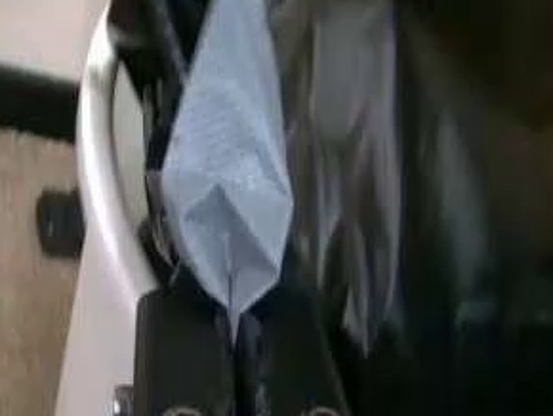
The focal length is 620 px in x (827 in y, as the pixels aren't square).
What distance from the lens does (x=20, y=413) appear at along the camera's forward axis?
1.334 ft

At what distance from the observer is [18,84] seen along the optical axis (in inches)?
20.83

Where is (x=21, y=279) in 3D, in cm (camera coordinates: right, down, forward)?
(-20.2, 4.2, 46.8)

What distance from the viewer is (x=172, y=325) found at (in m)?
0.108

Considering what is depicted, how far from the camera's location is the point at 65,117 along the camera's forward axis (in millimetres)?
561

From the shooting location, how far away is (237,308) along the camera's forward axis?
0.113 metres

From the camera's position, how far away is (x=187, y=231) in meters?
0.112

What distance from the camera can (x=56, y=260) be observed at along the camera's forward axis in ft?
1.618

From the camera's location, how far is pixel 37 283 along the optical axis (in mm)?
472

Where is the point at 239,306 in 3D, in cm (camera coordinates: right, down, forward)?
(-0.7, 1.3, 11.3)

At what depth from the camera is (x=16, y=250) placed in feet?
1.574
